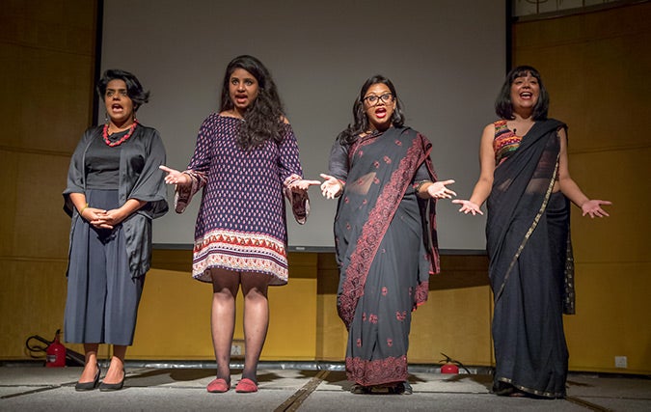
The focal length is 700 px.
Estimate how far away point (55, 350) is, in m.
4.20
